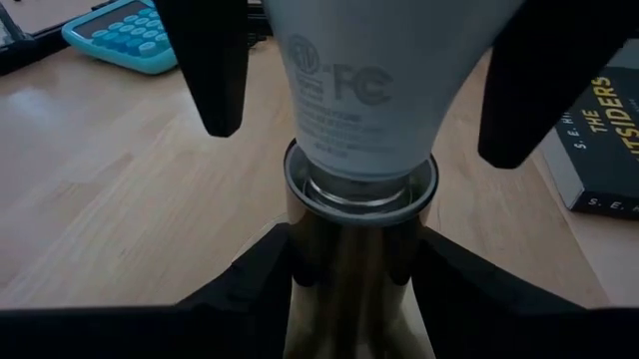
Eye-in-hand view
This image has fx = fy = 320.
The distance separating the brass socket near x=356, y=253 from the fingertips is 3.0 centimetres.
